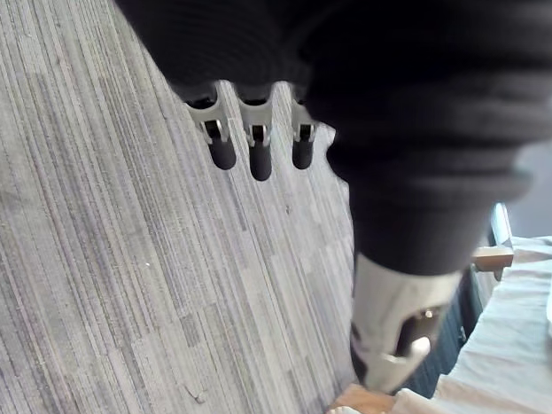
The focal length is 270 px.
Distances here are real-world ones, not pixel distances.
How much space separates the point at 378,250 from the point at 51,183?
61.3 cm

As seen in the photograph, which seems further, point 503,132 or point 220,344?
point 220,344

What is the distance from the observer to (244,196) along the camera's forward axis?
782 mm

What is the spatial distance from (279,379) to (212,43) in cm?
87.7

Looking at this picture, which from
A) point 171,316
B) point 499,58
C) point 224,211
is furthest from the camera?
point 224,211

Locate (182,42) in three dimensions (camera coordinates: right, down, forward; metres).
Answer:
(-0.024, -0.042, 0.070)

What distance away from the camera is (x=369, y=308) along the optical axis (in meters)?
0.073

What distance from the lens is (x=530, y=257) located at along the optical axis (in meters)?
1.140

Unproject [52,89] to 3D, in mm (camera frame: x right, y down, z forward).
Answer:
(-421, -220, 524)

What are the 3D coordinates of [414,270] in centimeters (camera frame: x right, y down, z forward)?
(3.2, 1.5, 6.0)

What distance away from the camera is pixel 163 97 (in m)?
0.668

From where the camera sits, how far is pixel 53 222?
1.613ft

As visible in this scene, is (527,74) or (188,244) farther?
(188,244)

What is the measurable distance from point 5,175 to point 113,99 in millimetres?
245

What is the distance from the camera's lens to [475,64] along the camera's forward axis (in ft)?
0.144

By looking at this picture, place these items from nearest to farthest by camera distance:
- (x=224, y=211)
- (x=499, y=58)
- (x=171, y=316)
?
(x=499, y=58) < (x=171, y=316) < (x=224, y=211)

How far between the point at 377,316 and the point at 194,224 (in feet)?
2.094

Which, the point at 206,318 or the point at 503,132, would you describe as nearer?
the point at 503,132

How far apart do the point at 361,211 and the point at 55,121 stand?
2.127 ft

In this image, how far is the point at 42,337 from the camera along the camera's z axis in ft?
1.490

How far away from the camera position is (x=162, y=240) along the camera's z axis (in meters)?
0.609

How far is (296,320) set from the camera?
2.751 feet

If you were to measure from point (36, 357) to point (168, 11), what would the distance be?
60.7cm
